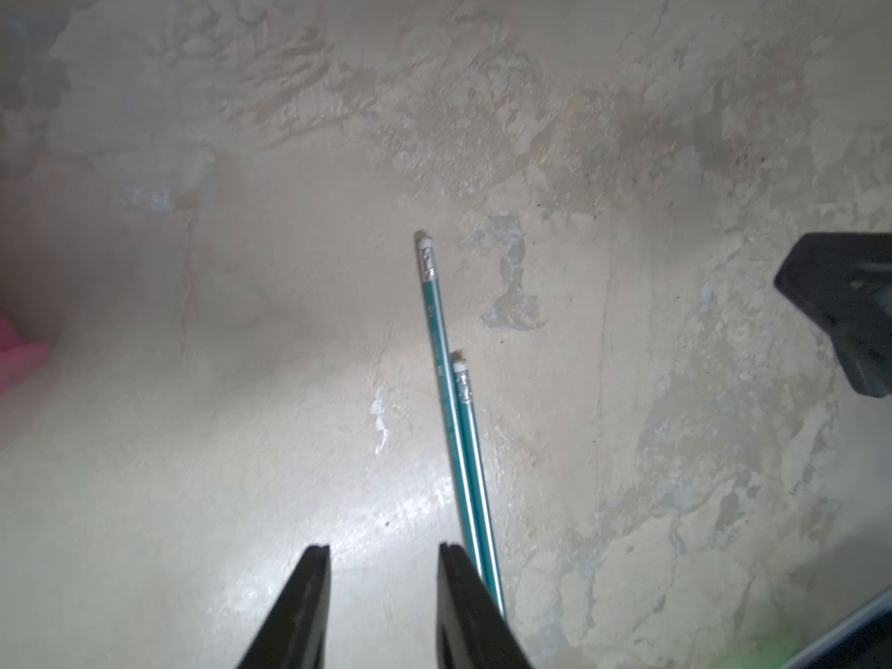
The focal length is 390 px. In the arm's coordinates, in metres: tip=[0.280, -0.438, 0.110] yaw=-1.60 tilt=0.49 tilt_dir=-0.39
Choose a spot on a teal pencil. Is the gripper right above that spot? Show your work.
Teal pencil: pixel (462, 485)
Where the gripper would land: (356, 459)
Offset right in the picture ≈ 0.050 m
Offset up in the picture ≈ -0.015 m
Picture right, in the arm's axes = (cos(yaw), sin(yaw)) = (cos(-1.60), sin(-1.60)) = (-0.029, -1.000)
Picture up, in the arm's axes = (-sin(yaw), cos(yaw)) = (1.000, -0.029)
Move = offset right · picture right + offset up · picture up = 0.050 · (-0.029, -1.000) + (-0.015) · (1.000, -0.029) = (-0.016, -0.050) m
Goal = tip + move = (0.280, -0.438) + (-0.016, -0.050) = (0.264, -0.488) m
Distance to move = √((-0.016)² + (-0.050)²) = 0.052 m
Lined up (within 0.02 m)? 0.052 ≥ 0.02, so no
